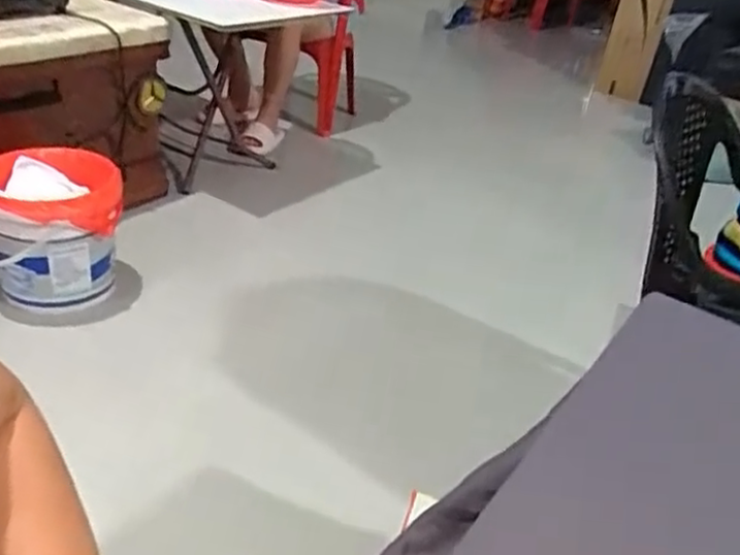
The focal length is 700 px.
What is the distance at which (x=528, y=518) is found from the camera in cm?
45.9

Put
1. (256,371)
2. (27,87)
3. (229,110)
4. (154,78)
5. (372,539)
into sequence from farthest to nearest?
(229,110) > (256,371) > (154,78) > (27,87) > (372,539)

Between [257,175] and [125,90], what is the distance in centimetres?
63.6

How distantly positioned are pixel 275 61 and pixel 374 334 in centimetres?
119.7

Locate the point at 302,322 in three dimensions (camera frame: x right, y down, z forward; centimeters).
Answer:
(-19.7, 13.2, 205.3)

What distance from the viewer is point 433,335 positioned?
187.2 centimetres

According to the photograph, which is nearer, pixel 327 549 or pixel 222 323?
pixel 327 549

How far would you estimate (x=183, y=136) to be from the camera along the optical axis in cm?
246.4

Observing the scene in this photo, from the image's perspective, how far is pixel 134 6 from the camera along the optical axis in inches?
74.97

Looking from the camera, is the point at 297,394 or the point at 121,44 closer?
the point at 121,44

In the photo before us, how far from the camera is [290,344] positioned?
2.061 m

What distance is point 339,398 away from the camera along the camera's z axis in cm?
204.5

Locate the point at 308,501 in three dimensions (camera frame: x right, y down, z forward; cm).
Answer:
(-10.0, 36.1, 112.3)

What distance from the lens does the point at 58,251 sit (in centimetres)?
140.9

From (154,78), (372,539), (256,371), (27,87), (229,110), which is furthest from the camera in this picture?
(229,110)

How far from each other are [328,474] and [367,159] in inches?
55.52

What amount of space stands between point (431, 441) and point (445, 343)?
30.7cm

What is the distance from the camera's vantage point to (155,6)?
1.876 m

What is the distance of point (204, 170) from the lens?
96.04 inches

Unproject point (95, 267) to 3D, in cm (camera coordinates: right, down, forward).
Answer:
(-59.2, -2.1, 149.0)

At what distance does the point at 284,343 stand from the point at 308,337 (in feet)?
0.261

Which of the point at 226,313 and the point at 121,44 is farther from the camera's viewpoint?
the point at 226,313

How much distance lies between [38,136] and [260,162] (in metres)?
0.769
